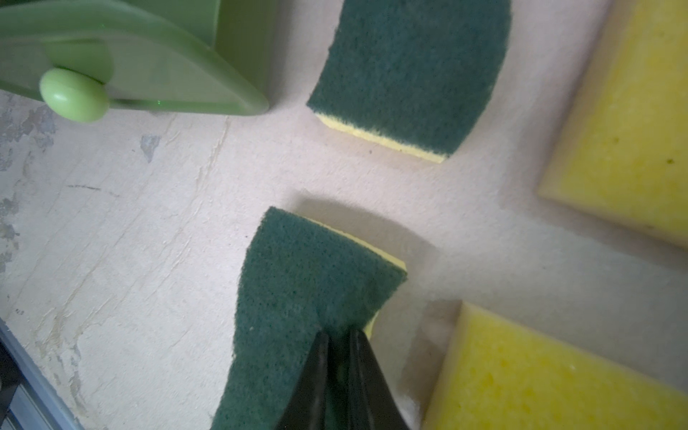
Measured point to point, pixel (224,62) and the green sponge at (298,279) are 3.4 in apart.
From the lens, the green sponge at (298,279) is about 4.1 in away.
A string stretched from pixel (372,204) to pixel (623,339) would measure 4.2 in.
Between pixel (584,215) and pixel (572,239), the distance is 0.4 in.
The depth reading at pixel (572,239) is 3.8 in.
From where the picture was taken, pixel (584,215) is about 3.8 in away.
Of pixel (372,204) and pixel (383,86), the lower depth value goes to pixel (383,86).
